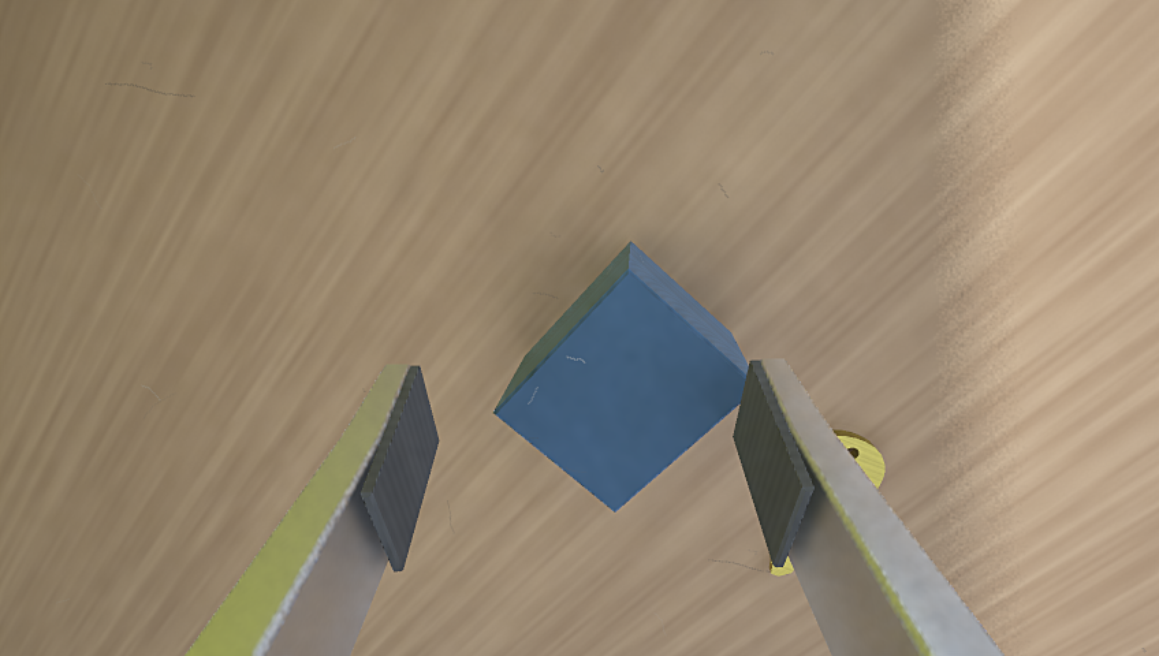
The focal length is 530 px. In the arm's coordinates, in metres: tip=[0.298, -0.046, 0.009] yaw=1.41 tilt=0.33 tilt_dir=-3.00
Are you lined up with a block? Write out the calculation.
Block: at (625, 380)
Spot straight below the gripper: (589, 380)
Offset right in the picture ≈ 0.008 m
Offset up in the picture ≈ 0.000 m
Picture right, in the arm's axes = (cos(yaw), sin(yaw)) = (cos(1.41), sin(1.41)) = (0.160, 0.987)
Picture up, in the arm's axes = (-sin(yaw), cos(yaw)) = (-0.987, 0.160)
Move = offset right * picture right + offset up * picture up = 0.008 * (0.160, 0.987) + 0.000 * (-0.987, 0.160) = (0.001, 0.008) m
Target = tip + move = (0.298, -0.046) + (0.001, 0.008) = (0.299, -0.038) m
Length of the move = sqrt(0.001^2 + 0.008^2) = 0.008 m
Lined up (within 0.02 m)? 0.008 < 0.02, so yes
